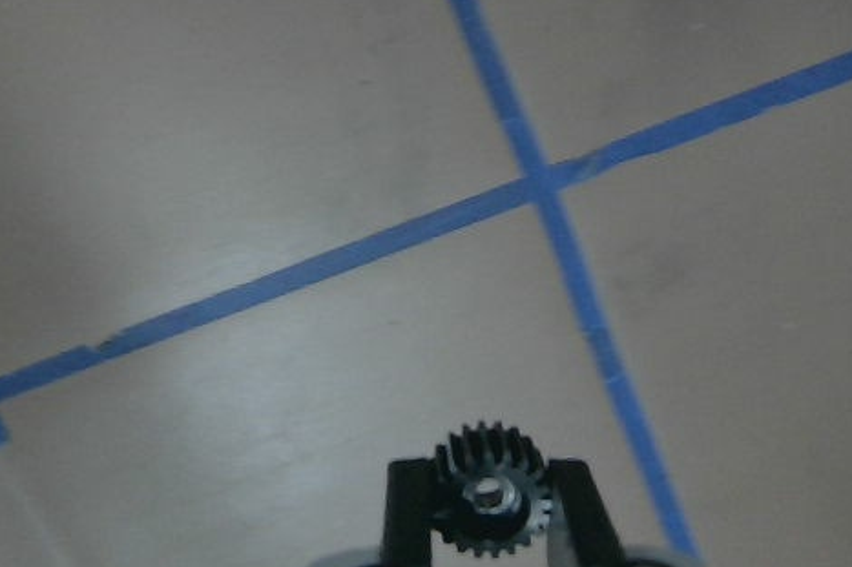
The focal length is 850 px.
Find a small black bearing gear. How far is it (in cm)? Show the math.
Pixel: (491, 476)
Opposite edges: (493, 425), (493, 555)
Size in pixels = 555 - 425 = 130 px
Physical size ≈ 2.1 cm
Distance = focal length × physical size / size in pixels = 850 × 2.1 / 130 = 13.7 cm
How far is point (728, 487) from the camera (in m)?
0.347
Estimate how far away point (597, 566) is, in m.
0.115
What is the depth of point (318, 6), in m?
0.298
